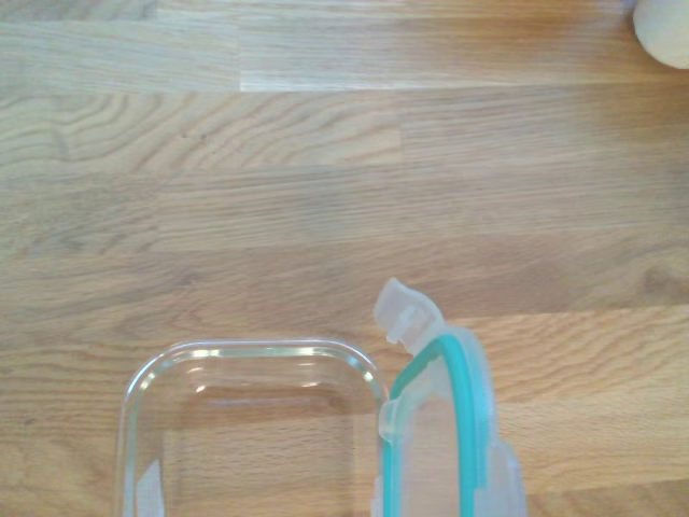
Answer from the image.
Is the spot at x=575, y=285 more distant from the camera than 31 in? Answer: No
Is the spot at x=216, y=129 more distant from the camera than 6 in? Answer: Yes
Is the spot at x=537, y=395 more distant from the camera than 24 in? Answer: No
Is the spot at x=250, y=308 more distant from the camera than 12 in? Answer: Yes
Is the spot at x=601, y=214 more distant from the camera than 10 in? Answer: Yes
Is the spot at x=262, y=498 more distant from the camera than 30 in? Answer: No
